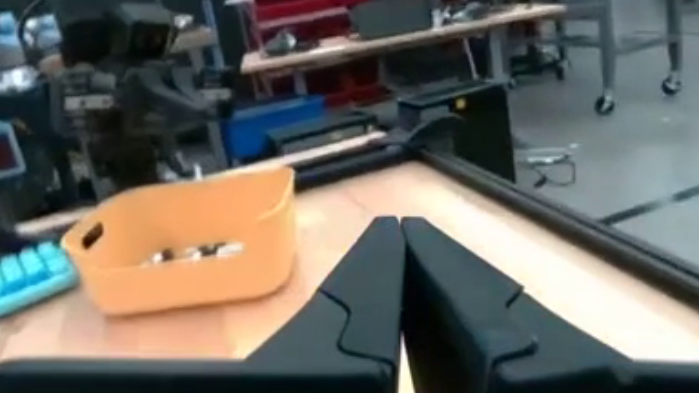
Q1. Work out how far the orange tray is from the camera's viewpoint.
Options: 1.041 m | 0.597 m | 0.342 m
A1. 0.597 m

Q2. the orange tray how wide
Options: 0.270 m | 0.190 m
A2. 0.190 m

